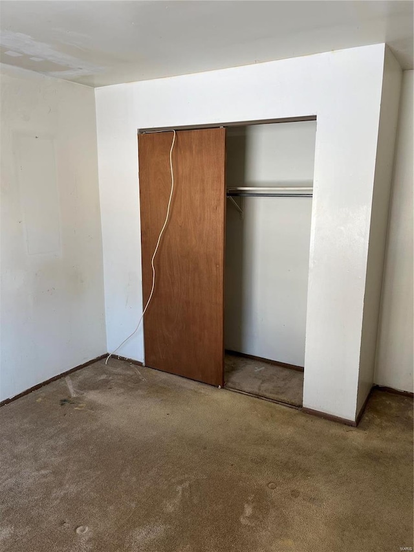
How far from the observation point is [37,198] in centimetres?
310

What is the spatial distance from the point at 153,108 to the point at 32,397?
2467 mm

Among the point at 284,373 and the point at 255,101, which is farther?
the point at 284,373

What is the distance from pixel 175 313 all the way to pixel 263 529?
1818 mm

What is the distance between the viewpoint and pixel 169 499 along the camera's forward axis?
2113 millimetres

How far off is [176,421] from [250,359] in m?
1.26

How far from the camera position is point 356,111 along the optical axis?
241 centimetres

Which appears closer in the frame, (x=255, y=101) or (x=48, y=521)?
(x=48, y=521)

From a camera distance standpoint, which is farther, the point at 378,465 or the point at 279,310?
the point at 279,310

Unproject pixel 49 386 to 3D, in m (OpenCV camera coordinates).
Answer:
(-1.31, 0.91, 3.32)

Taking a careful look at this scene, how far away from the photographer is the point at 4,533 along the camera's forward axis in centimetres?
191

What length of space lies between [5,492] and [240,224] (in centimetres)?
266

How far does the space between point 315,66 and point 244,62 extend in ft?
1.53

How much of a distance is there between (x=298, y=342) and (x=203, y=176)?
66.8 inches

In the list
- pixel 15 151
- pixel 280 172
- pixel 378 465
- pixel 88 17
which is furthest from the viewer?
pixel 280 172

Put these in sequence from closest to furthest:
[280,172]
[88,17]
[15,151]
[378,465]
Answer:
[88,17], [378,465], [15,151], [280,172]

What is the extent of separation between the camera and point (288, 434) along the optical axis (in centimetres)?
267

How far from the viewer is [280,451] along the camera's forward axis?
2.50 m

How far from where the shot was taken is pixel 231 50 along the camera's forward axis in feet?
7.92

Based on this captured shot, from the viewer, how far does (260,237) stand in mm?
3635

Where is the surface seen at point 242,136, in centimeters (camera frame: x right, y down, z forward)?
(31, -124, 355)

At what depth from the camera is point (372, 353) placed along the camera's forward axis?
315cm

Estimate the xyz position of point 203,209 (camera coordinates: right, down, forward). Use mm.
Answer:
(-28, -514, 3115)
